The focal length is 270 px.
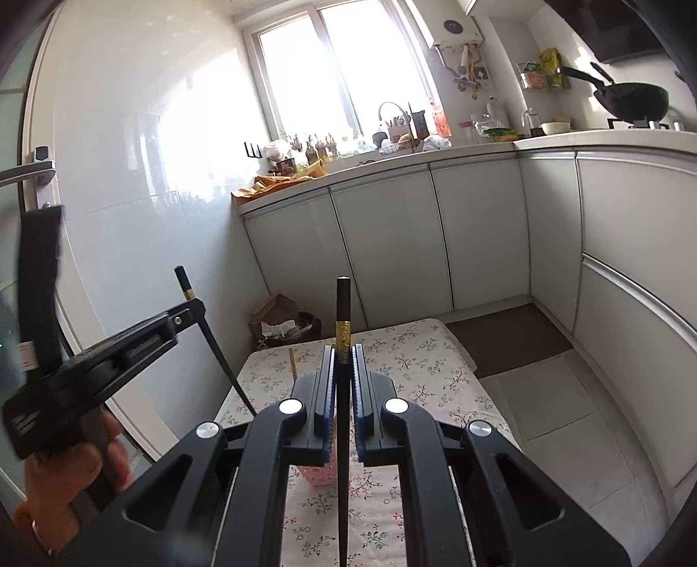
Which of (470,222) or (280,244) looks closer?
(470,222)

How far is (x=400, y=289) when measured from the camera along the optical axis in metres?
1.10

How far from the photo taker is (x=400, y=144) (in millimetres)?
1214

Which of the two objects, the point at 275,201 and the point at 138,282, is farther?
the point at 275,201

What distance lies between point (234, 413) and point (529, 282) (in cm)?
124.2

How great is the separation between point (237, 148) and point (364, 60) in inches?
39.77

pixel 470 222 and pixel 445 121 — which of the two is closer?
pixel 470 222

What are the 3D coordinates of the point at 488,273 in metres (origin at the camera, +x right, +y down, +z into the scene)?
(0.621, -0.067, 1.028)

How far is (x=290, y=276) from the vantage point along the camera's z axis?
3.743 feet

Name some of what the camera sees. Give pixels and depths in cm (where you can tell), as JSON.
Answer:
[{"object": "white L-shaped countertop", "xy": [436, 153], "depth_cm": 86.6}, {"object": "black wok", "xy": [632, 103]}]

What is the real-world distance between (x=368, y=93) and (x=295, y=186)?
3.093 feet

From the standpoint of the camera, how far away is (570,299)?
2.278 feet

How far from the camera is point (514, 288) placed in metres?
1.04

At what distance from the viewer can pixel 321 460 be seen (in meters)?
0.07

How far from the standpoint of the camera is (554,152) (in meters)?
0.57

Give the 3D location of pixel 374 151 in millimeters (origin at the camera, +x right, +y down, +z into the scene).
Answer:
(177, -780, 1376)

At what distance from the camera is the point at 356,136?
1.43 metres

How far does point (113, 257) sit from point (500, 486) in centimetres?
70.4
